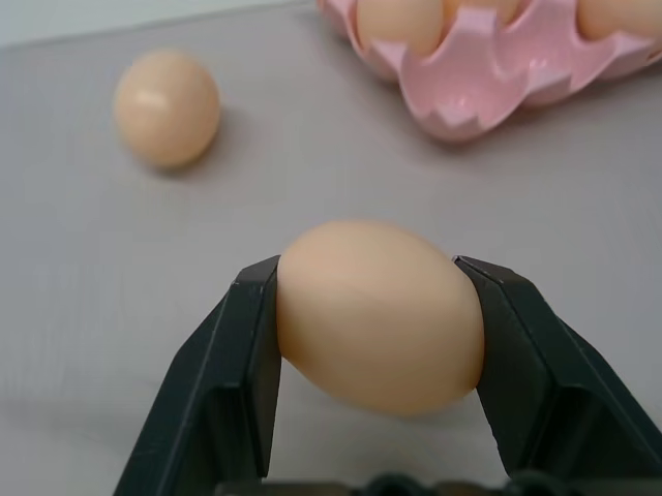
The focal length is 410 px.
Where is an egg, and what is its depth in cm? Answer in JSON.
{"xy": [380, 315], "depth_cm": 7.6}
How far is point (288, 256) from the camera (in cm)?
8.8
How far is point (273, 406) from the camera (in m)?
0.075
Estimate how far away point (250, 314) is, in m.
0.071
